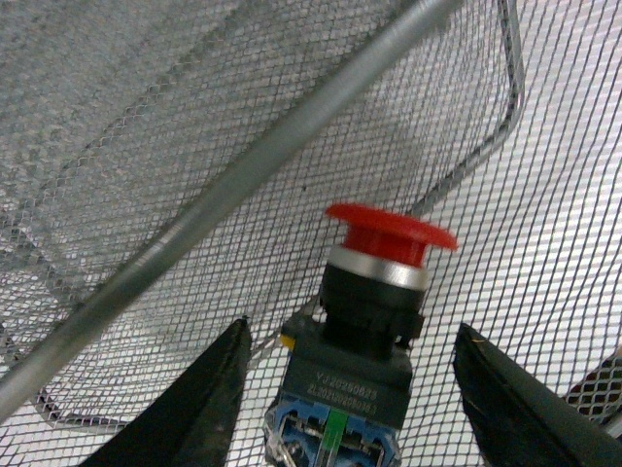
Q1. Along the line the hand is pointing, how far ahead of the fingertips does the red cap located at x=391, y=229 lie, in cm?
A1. 0.7 cm.

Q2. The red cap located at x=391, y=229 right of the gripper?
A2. Yes.

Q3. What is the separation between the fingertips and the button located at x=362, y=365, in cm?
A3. 1.2 cm.

